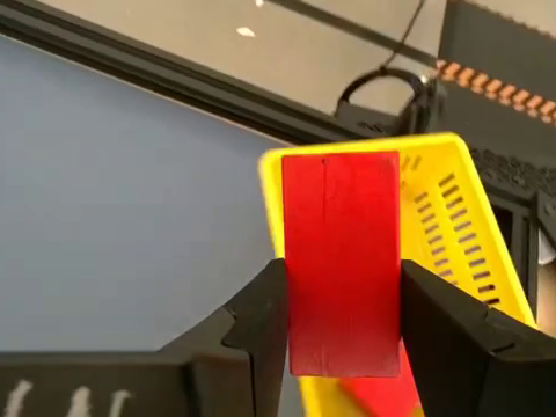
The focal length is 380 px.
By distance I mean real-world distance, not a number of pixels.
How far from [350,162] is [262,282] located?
38 millimetres

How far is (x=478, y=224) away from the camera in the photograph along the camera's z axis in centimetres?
19.1

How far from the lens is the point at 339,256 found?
99 mm

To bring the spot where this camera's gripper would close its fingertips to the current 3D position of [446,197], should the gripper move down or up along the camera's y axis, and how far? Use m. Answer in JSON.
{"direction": "up", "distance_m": 0.025}

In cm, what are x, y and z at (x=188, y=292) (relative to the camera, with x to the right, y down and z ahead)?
(-4.9, 4.6, 20.8)

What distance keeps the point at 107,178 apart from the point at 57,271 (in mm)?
58

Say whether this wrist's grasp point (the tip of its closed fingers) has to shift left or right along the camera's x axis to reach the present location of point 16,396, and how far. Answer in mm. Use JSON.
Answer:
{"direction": "left", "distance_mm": 43}

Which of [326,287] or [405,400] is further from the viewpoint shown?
[405,400]

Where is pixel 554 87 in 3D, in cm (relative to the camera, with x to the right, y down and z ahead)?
(98.8, -43.3, 126.4)

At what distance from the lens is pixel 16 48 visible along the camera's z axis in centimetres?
24.9

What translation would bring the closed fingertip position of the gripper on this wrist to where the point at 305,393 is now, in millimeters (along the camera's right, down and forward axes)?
(-7, 57, 43)

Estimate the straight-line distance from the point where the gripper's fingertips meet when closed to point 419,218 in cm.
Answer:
14.3

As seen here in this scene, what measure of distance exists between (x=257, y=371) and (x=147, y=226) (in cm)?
17.1

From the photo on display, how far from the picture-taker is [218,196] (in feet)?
0.760

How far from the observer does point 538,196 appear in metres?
0.243

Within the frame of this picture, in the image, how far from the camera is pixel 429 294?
3.07 inches

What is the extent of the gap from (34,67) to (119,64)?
0.173ft

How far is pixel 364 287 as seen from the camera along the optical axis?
0.098 metres

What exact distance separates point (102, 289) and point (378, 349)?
0.521 feet

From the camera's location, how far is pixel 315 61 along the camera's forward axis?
4.149ft

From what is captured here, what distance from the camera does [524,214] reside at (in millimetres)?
241

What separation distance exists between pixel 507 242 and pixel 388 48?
1.300 m

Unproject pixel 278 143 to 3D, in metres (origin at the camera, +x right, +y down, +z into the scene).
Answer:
(0.001, -0.044, 0.250)

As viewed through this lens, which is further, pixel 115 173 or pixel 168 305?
pixel 115 173

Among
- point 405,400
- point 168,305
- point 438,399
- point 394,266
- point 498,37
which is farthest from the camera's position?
point 498,37

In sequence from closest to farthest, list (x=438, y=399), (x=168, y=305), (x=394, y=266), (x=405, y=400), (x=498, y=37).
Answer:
1. (x=438, y=399)
2. (x=394, y=266)
3. (x=405, y=400)
4. (x=168, y=305)
5. (x=498, y=37)

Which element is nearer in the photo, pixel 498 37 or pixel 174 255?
pixel 174 255
